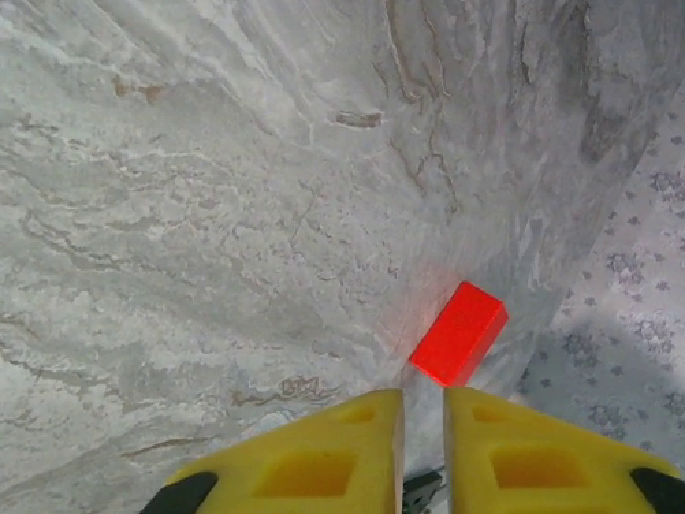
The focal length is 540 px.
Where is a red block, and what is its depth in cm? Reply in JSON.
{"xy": [458, 332], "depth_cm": 32.2}
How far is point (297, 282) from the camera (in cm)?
20.3
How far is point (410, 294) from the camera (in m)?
0.284
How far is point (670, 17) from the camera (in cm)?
45.3
